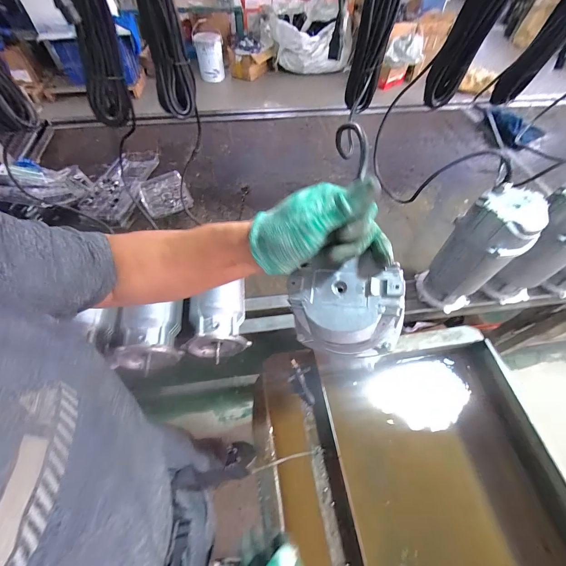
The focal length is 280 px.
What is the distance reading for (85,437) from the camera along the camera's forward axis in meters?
0.23

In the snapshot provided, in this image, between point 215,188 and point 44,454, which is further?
point 215,188

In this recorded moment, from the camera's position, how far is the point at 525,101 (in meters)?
1.35

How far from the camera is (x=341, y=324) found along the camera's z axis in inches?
11.13

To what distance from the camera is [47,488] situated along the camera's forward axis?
0.19 metres

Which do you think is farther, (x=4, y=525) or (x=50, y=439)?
(x=50, y=439)

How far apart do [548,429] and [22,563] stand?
1981mm

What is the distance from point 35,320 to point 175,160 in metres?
1.11

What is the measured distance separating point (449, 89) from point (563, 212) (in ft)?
1.18

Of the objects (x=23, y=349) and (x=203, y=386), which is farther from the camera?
(x=203, y=386)

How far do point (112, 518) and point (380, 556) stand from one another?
2.115 ft

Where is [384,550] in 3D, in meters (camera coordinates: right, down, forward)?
(0.225, 0.589, 0.614)

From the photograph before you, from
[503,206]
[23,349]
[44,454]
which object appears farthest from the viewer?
[503,206]

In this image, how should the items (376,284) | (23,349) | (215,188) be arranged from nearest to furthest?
(23,349) → (376,284) → (215,188)

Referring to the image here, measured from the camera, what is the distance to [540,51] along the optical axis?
22.99 inches

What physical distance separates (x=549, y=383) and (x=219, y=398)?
5.615ft

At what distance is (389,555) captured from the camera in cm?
60.8

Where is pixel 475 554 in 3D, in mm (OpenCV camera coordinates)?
(420, 591, 607)

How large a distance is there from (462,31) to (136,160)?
1.04 m

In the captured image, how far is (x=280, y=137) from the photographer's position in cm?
123.4

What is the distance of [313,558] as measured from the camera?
0.68 m

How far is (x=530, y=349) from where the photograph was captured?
1520 millimetres

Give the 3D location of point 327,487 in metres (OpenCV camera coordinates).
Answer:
(0.083, 0.384, 0.523)
